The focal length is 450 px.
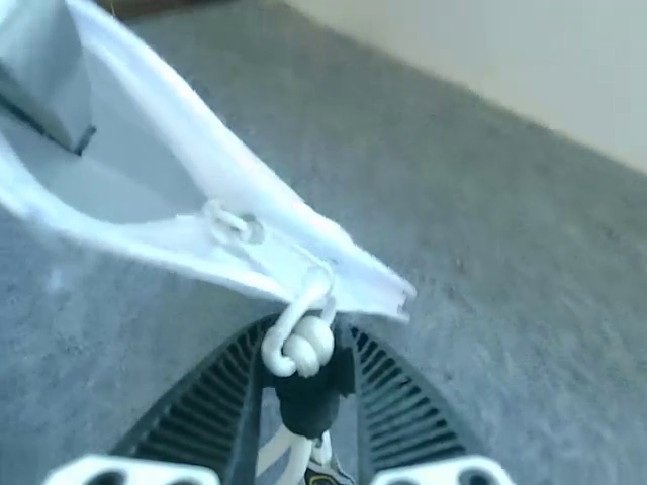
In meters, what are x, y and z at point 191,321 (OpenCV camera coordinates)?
(-0.083, 0.045, 0.261)

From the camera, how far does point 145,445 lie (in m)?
0.077

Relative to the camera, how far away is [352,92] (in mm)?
441

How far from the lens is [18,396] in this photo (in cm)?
22.8

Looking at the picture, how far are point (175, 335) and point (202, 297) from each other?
0.092 feet

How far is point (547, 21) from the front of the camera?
389 mm

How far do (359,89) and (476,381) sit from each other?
304mm

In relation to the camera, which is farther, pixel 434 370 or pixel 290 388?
pixel 434 370

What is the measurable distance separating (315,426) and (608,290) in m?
0.247

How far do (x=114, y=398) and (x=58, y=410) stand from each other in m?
0.027

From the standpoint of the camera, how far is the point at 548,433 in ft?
0.748

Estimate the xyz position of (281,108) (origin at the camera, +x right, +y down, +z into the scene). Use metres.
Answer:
(-0.049, -0.122, 0.415)

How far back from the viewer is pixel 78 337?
251 mm

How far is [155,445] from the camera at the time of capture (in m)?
0.078

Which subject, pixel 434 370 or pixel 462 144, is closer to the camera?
pixel 434 370

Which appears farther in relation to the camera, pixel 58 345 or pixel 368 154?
pixel 368 154

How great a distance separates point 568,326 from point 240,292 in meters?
0.197

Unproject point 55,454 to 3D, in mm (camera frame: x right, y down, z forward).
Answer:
(-130, 98, 211)

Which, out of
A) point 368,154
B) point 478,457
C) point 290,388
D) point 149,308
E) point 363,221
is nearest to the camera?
point 478,457

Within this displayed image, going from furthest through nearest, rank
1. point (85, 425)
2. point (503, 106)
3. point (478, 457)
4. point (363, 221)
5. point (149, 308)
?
point (503, 106) → point (363, 221) → point (149, 308) → point (85, 425) → point (478, 457)

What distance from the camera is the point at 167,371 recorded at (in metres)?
0.241

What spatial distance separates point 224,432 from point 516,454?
18.5 cm

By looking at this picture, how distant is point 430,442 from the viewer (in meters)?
0.082
